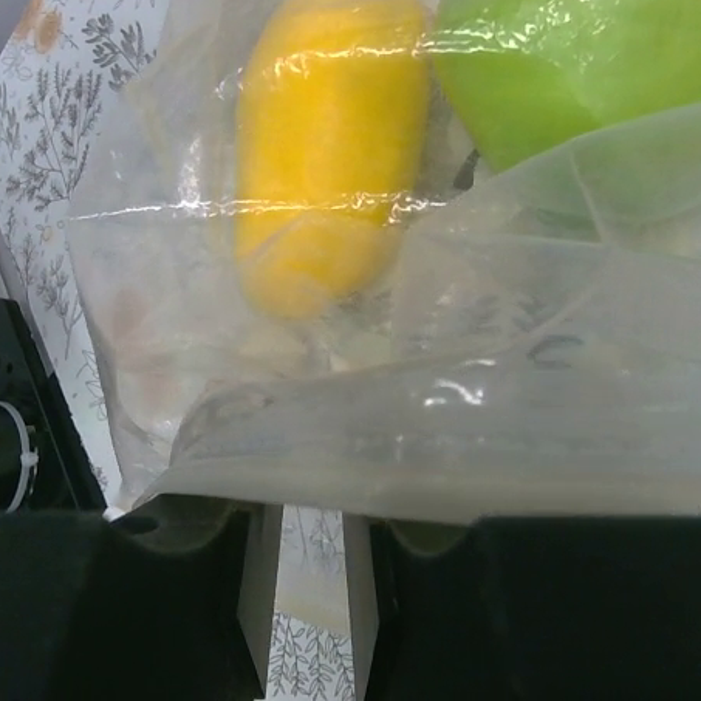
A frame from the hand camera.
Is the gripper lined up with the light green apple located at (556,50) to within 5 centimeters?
no
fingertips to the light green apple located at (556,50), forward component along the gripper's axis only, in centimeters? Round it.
10 centimeters
